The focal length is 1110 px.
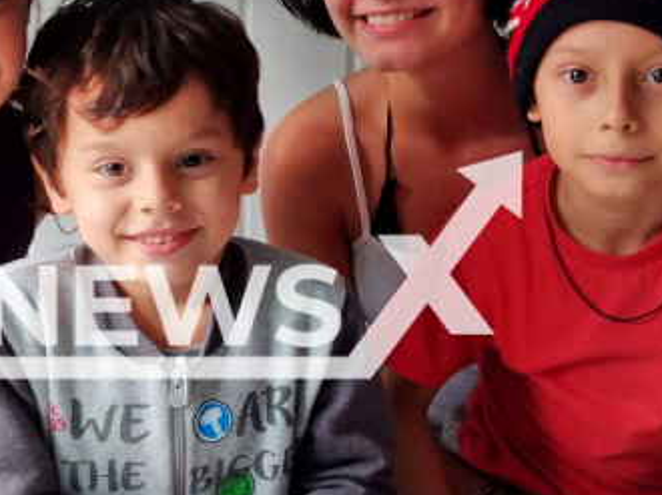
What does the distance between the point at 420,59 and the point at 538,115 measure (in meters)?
0.22

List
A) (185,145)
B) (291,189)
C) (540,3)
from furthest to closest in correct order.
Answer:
(291,189)
(540,3)
(185,145)

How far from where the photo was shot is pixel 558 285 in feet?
4.23

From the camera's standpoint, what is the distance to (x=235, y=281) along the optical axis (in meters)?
1.07

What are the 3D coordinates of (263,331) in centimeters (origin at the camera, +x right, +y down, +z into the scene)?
(-6, 8, 104)

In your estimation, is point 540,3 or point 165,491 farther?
point 540,3

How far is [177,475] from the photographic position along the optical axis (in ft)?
3.33

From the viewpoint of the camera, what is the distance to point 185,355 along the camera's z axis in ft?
3.35

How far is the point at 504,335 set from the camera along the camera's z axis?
132 cm

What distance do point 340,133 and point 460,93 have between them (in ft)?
0.57

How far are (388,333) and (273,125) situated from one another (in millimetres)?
618

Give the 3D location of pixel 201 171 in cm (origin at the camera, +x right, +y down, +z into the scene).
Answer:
(-12, -7, 100)

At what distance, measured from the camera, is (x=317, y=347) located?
3.42ft

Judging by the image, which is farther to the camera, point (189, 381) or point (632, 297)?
point (632, 297)

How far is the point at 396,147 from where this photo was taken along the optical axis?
1568 mm

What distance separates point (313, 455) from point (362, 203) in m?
0.55

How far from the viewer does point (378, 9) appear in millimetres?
1368

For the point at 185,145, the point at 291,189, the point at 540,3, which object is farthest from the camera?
the point at 291,189

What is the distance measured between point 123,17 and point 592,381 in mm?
686

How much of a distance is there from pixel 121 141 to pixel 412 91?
66 centimetres

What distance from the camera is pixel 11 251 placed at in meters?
1.32

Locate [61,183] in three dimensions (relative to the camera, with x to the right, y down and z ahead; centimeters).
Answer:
(-26, -6, 105)
